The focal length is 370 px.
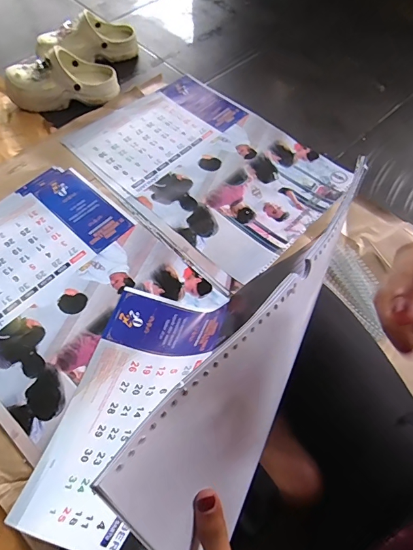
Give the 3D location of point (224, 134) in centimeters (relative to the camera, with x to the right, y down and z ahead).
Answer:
(4.2, -32.8, 86.9)

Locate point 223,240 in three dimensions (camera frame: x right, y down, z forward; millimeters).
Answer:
(34, -69, 737)

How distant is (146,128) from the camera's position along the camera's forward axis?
88.6 cm

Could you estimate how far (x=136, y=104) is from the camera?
3.038 ft

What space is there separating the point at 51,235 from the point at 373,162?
2.508ft

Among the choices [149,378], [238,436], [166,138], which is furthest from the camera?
[166,138]

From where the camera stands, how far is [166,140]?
869mm

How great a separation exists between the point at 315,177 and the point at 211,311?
0.396 m

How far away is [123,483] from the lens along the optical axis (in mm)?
193

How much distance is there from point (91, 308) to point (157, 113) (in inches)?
20.81

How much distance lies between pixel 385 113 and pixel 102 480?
100.9 centimetres

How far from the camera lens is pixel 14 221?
0.746m

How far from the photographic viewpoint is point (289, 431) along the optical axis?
1.525ft

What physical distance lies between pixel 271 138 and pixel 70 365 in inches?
25.87

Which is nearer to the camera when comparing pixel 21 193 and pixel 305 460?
pixel 305 460

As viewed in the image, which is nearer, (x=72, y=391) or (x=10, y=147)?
(x=72, y=391)

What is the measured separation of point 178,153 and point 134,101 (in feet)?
0.696

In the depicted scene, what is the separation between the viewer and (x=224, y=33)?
1100 millimetres

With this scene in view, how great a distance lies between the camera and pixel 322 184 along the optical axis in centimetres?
80.8

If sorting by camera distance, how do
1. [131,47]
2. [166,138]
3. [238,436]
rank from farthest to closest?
[131,47] > [166,138] > [238,436]

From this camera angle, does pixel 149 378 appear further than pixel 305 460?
Yes

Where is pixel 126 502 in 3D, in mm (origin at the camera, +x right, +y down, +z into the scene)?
(-42, 120, 196)

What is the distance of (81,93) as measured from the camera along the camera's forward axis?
0.881 metres
